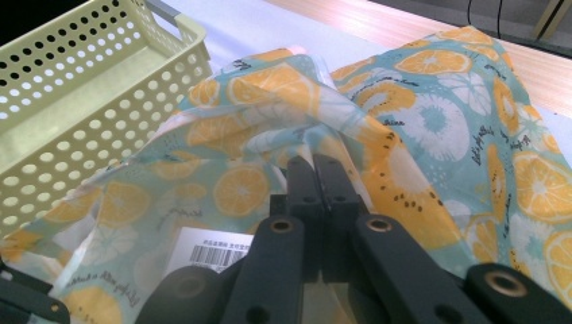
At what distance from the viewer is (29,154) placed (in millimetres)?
227

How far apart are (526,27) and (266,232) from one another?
1633mm

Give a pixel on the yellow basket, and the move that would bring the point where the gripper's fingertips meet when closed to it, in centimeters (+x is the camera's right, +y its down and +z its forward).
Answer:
(73,88), offset (-29.7, -10.6, 28.3)

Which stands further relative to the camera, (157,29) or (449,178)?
(157,29)

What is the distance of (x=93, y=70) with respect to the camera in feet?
1.312

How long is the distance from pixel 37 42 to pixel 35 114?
91 millimetres

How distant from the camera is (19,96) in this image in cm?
36.2

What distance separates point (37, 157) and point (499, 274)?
298 millimetres

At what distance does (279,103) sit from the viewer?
0.435 ft

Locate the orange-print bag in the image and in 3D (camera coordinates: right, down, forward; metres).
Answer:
(431, 122), at (0.077, -0.021, 0.154)

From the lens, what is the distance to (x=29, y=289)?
5.52 inches

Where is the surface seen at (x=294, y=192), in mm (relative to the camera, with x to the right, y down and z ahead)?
(3, 9, 84)

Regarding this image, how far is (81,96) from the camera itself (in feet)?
1.279

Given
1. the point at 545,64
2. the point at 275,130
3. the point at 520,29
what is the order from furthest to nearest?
the point at 520,29 > the point at 545,64 > the point at 275,130

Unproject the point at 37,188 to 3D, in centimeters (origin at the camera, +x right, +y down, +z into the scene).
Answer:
(-21.2, 2.3, 24.9)

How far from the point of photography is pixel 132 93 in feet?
0.846

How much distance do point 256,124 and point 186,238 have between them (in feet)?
0.215

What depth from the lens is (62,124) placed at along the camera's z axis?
368 mm

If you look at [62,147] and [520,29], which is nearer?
[62,147]
